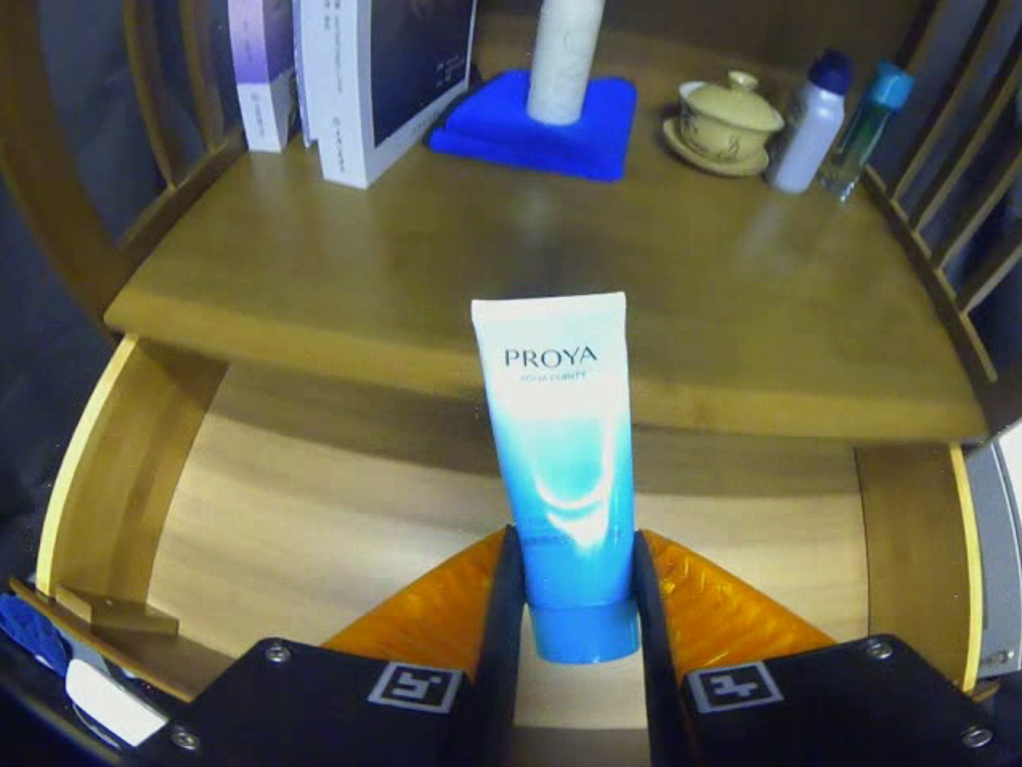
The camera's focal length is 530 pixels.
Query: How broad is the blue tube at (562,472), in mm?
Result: 32 millimetres.
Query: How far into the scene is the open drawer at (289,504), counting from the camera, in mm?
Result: 272 millimetres.
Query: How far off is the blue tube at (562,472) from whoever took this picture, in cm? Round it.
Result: 12 centimetres.
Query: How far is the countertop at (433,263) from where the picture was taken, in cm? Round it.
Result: 27 centimetres.
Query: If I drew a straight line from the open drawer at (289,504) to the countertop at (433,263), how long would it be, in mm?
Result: 195 millimetres.
